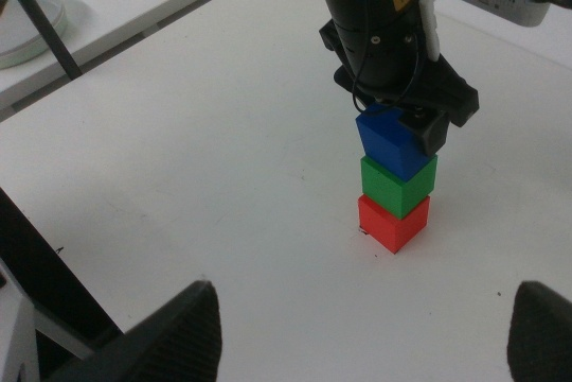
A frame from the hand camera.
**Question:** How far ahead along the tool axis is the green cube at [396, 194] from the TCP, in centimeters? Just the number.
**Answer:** 29.1

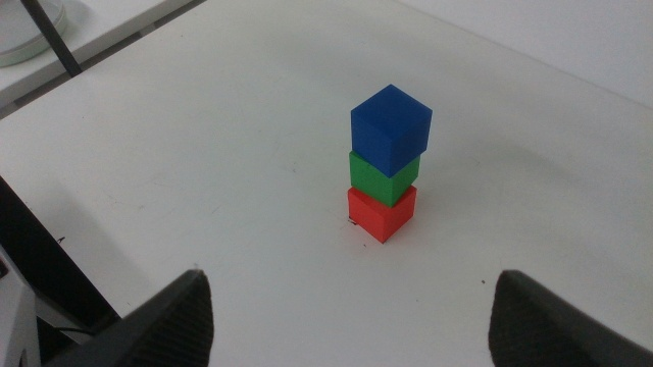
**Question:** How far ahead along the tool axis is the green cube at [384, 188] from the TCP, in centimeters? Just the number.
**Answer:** 29.3

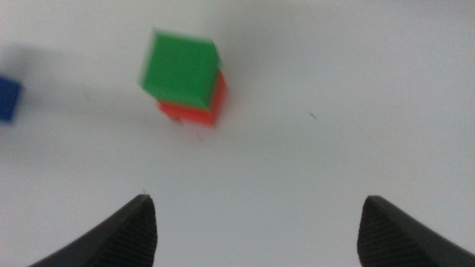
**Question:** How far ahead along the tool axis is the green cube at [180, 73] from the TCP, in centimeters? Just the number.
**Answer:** 16.0

